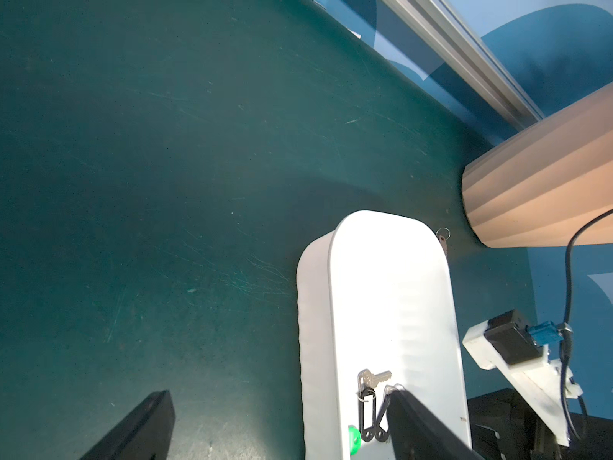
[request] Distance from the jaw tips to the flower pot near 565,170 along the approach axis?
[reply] About 0.251 m.
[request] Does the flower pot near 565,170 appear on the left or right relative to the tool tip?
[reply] Going by the photo, right.
